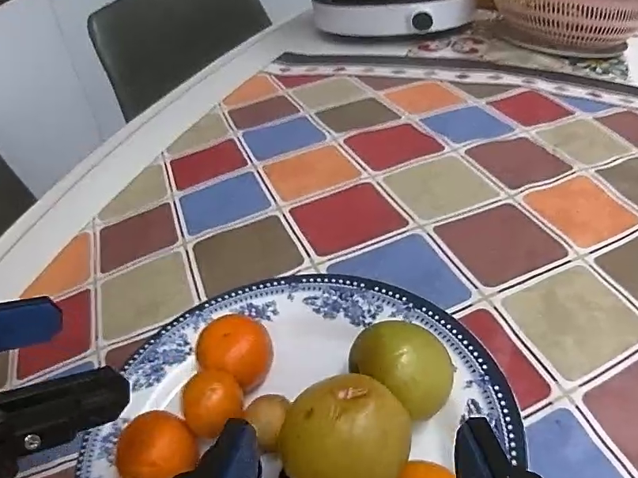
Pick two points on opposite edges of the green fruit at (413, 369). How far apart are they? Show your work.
Real size ~ 4.7 cm
Edge pixels: (363, 330), (449, 397)
Apparent size = sqrt((449 - 363)**2 + (397 - 330)**2) = 109 px
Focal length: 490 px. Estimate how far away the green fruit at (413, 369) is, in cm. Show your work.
Distance from the camera = focal length * real size / apparent size = 490 * 4.7 / 109 = 21.1 cm
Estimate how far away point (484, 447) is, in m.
0.103
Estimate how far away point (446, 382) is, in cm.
20.3
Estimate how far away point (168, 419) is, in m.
0.205
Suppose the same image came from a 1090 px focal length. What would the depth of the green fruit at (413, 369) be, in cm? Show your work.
Distance from the camera = focal length * real size / apparent size = 1090 * 4.7 / 109 = 47.0 cm
